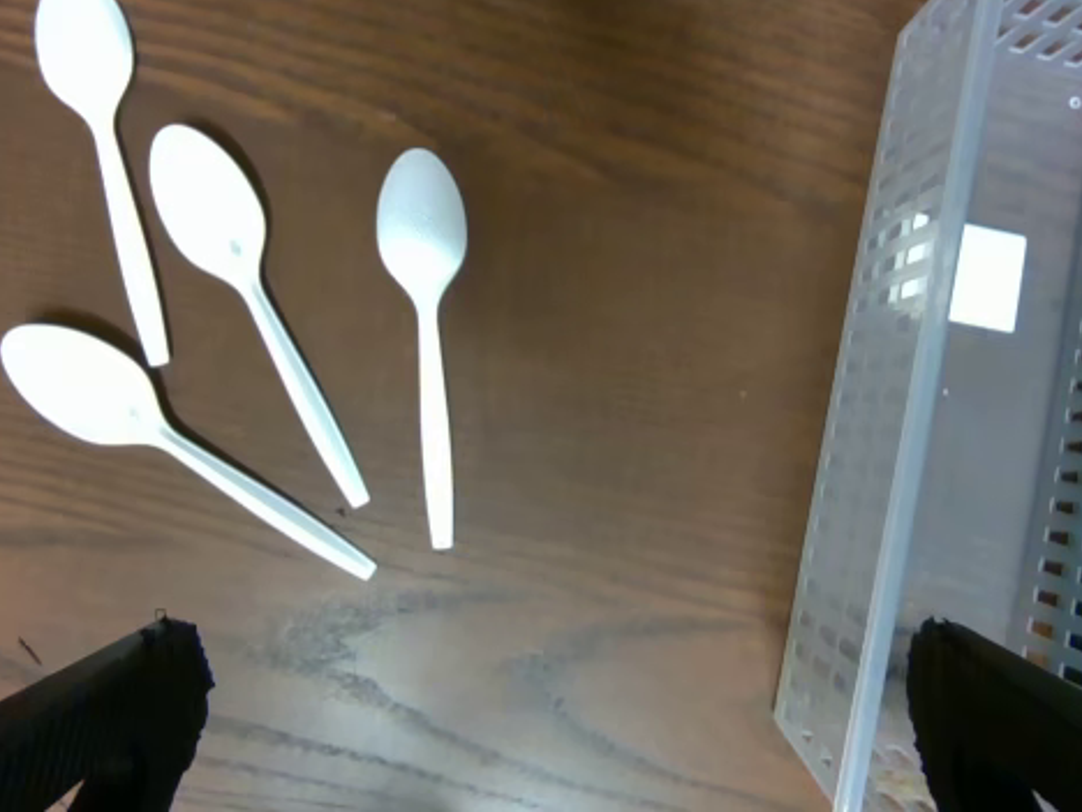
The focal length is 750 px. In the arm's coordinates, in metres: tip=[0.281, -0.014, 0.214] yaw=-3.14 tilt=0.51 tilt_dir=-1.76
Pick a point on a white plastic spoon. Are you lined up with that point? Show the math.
White plastic spoon: pixel (84, 38)
Where the gripper would land: (489, 499)
Gap right in the picture: about -0.170 m
Gap up in the picture: about 0.188 m
Picture right, in the arm's axes = (cos(yaw), sin(yaw)) = (cos(-3.14), sin(-3.14)) = (-1.000, -0.002)
Picture up, in the arm's axes = (-sin(yaw), cos(yaw)) = (0.002, -1.000)
Move = gap right * picture right + gap up * picture up = -0.170 * (-1.000, -0.002) + 0.188 * (0.002, -1.000) = (0.170, -0.188) m
Goal = tip + move = (0.281, -0.014) + (0.170, -0.188) = (0.451, -0.202) m
Length of the move = sqrt(0.170^2 + (-0.188)^2) = 0.253 m
Lined up (within 0.02 m)? 0.253 >= 0.02, so no
